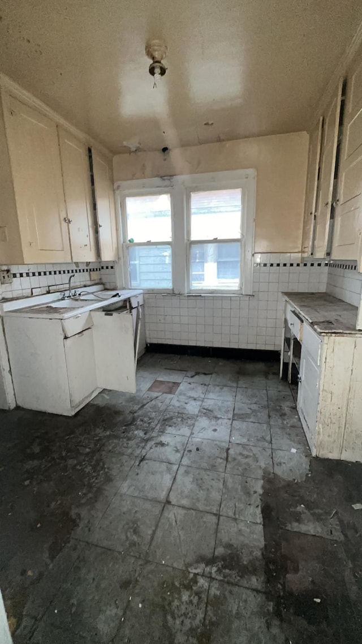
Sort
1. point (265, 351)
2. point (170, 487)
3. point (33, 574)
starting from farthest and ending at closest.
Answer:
1. point (265, 351)
2. point (170, 487)
3. point (33, 574)

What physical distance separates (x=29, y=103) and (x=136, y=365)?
2.68 m

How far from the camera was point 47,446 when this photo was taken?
1948 mm

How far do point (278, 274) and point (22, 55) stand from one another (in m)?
2.86

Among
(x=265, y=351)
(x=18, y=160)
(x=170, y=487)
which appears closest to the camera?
(x=170, y=487)

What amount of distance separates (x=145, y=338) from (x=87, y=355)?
1.36 meters

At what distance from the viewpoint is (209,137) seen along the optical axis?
293 cm

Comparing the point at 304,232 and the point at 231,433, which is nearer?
the point at 231,433

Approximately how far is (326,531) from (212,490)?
1.91 ft

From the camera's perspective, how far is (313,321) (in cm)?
183

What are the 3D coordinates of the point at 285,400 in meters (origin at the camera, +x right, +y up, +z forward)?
(0.96, -0.72, 2.49)

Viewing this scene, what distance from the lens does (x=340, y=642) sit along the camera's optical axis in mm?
939

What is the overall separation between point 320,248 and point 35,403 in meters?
2.84

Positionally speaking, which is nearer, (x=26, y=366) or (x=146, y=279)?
(x=26, y=366)

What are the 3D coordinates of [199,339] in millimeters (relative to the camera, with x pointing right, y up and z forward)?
(244, -237, 3607)

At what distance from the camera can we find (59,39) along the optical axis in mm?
1618

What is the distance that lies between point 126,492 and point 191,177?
3172mm

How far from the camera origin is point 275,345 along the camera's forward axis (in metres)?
3.40

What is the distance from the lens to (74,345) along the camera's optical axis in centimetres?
230

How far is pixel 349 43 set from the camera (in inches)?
65.3

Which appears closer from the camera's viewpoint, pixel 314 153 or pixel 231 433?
pixel 231 433

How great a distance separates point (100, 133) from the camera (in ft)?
9.16

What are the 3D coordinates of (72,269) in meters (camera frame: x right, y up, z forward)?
(-1.28, 0.62, 3.20)
